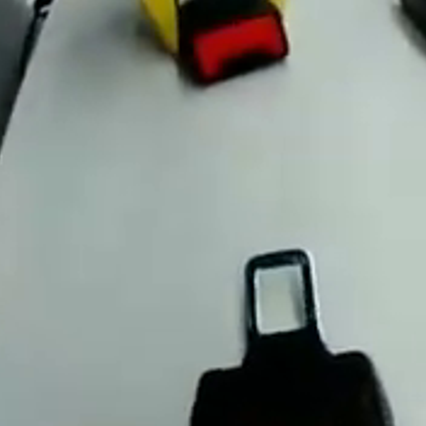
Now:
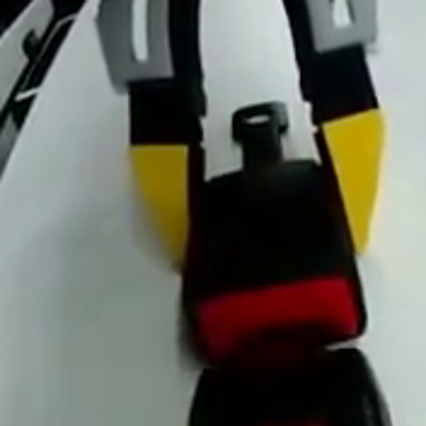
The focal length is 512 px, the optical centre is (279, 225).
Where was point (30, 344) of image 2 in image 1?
[72, 104]
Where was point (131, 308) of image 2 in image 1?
[141, 73]
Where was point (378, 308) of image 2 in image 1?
[293, 51]
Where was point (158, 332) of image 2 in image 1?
[158, 80]
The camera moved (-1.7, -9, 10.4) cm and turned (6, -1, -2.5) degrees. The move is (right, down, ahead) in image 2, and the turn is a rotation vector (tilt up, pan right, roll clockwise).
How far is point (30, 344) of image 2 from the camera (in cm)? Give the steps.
Same point in image 1: (72, 104)
Lens distortion: too large to triangulate
Depth: about 17.2 cm
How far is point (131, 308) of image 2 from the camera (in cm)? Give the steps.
Same point in image 1: (141, 73)
Lens distortion: too large to triangulate
Depth: about 17.8 cm
